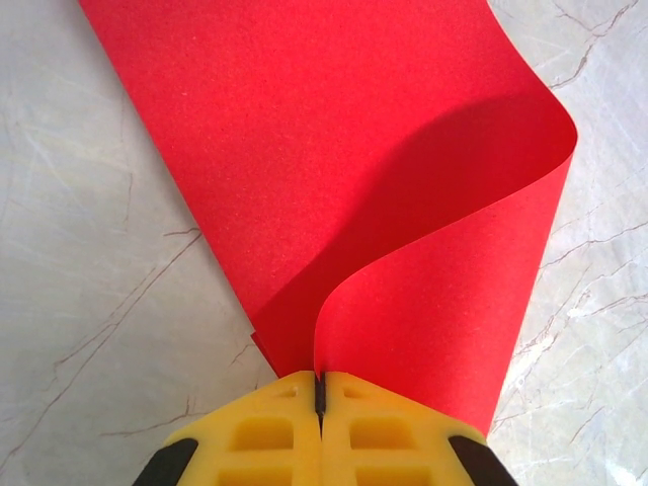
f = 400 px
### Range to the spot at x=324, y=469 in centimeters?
5.5

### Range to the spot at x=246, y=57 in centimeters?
8.4

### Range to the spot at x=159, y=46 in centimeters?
7.8

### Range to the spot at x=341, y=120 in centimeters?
9.3

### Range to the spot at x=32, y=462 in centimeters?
7.5

